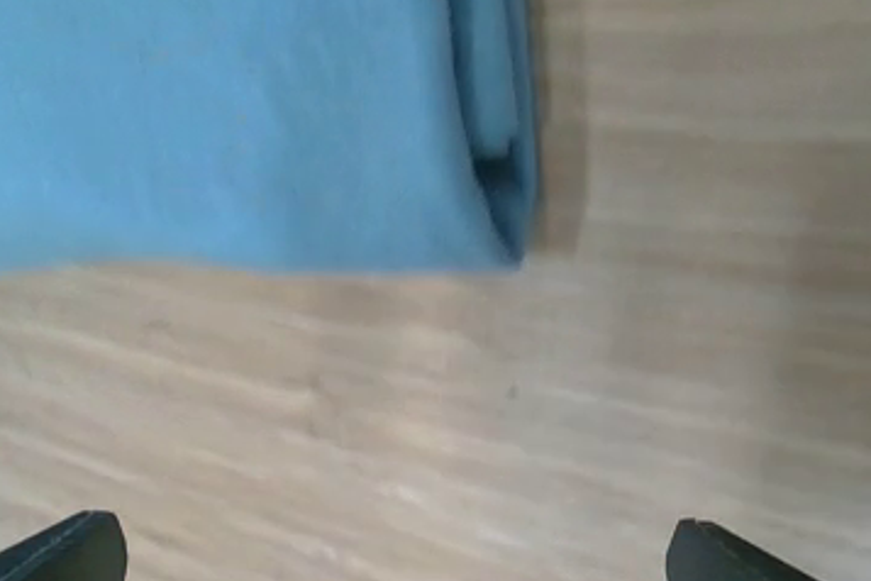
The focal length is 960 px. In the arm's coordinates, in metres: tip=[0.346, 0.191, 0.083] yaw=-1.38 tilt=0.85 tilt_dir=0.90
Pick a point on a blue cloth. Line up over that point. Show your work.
Blue cloth: pixel (25, 54)
Where the gripper would land: (578, 448)
Offset right in the image ≈ -0.124 m
Offset up in the image ≈ 0.081 m
Image right, in the arm's axes = (cos(yaw), sin(yaw)) = (cos(-1.38), sin(-1.38)) = (0.190, -0.982)
Image up, in the arm's axes = (-sin(yaw), cos(yaw)) = (0.982, 0.190)
Move = offset right × image right + offset up × image up = -0.124 × (0.190, -0.982) + 0.081 × (0.982, 0.190) = (0.056, 0.137) m
Target = tip + move = (0.346, 0.191) + (0.056, 0.137) = (0.402, 0.328) m
Length of the move = √(0.056² + 0.137²) = 0.148 m
Lined up before the move (within 0.02 m)? 0.148 ≥ 0.02, so no
